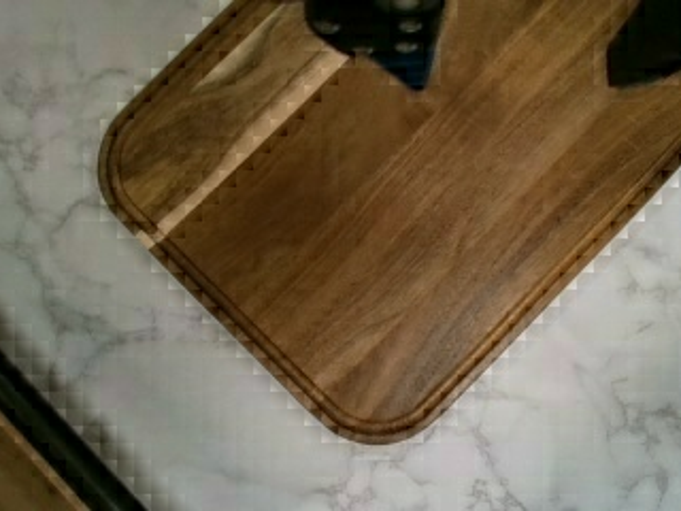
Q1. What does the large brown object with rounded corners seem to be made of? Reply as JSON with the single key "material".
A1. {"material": "wood"}

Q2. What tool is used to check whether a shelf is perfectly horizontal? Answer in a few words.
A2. A spirit level

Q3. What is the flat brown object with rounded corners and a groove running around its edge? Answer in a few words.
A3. A cutting board

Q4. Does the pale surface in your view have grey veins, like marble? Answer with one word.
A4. Yes

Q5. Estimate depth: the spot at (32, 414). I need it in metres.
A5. 0.390m

